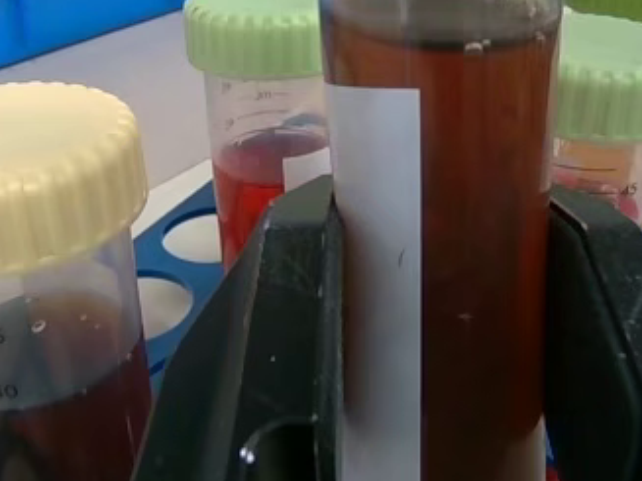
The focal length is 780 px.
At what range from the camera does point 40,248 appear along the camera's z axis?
0.093 meters

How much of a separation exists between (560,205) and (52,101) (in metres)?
0.069

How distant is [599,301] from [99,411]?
0.075 m

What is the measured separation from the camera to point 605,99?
11.8 cm

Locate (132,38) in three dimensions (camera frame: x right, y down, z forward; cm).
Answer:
(-11.8, -12.7, 48.3)

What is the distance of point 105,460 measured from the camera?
0.391 ft

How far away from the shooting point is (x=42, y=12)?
43.6 centimetres

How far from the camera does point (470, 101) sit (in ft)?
0.234

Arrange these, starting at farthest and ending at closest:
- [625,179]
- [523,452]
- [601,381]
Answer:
1. [625,179]
2. [523,452]
3. [601,381]

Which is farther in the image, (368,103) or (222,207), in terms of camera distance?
(222,207)

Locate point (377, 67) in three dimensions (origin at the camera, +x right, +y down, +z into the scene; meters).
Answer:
(0.005, -0.017, 0.073)

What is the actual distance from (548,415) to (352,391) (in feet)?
0.070

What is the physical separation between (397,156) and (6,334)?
0.058 m

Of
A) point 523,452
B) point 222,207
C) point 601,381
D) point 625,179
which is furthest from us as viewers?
point 222,207

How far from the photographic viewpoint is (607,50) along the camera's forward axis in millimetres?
124

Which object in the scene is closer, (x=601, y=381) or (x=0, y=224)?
(x=601, y=381)

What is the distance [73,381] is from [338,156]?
0.175 feet

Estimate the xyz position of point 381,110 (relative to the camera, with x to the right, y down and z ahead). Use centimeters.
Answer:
(0.6, -1.3, 7.4)

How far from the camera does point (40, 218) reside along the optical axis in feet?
0.299

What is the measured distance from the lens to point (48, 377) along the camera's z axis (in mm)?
108

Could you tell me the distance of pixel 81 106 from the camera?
10.6 centimetres

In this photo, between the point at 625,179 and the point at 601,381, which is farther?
the point at 625,179

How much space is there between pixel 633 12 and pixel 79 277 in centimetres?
13.6
